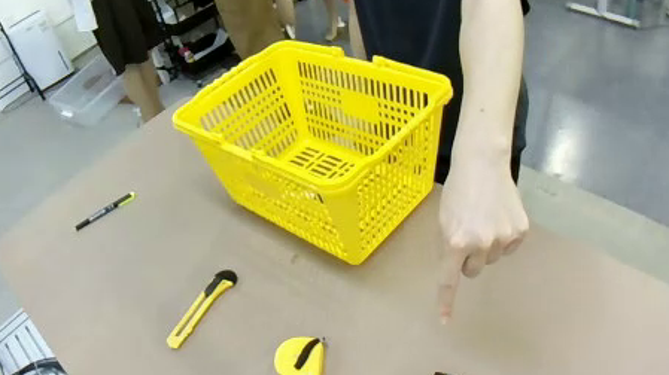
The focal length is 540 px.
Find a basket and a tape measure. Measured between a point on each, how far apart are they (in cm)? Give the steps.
Basket: pixel (319, 139), depth: about 95.5 cm
Tape measure: pixel (300, 357), depth: about 64.2 cm
Gap across the image: about 32.0 cm
Depth gap = 95.5 - 64.2 = 31.3 cm
Total distance = sqrt(gap across the image^2 + depth gap^2) = sqrt(32.0^2 + 31.3^2) = 44.8 cm
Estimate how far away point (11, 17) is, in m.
3.645
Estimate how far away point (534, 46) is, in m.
2.664
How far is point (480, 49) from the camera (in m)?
0.538
